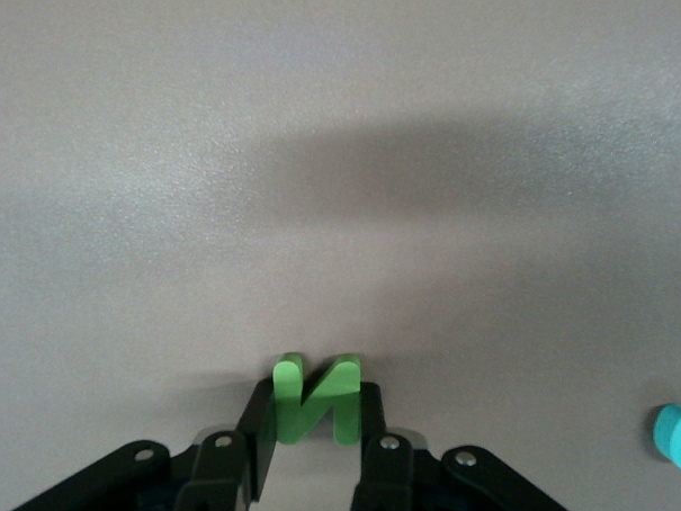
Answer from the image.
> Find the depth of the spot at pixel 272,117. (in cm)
14.0 cm.
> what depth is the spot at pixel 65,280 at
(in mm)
152 mm.
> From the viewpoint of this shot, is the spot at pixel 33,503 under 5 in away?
Yes.
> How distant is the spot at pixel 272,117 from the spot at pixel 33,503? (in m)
0.116 m.
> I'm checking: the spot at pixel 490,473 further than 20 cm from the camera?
No.
